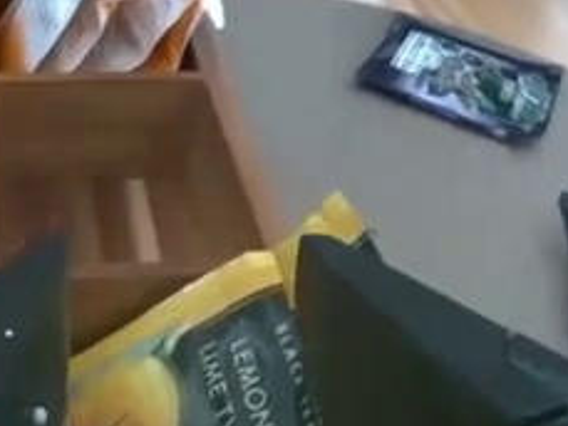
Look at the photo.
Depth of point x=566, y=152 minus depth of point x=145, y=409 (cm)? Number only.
18
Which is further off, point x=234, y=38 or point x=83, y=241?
point x=234, y=38
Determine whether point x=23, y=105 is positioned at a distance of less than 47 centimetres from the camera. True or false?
true
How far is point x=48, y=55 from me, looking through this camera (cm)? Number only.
23
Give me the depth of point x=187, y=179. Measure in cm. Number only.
25
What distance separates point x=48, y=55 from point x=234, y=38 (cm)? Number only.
14
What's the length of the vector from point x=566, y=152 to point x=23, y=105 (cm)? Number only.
22
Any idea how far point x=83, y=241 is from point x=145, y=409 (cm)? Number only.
8
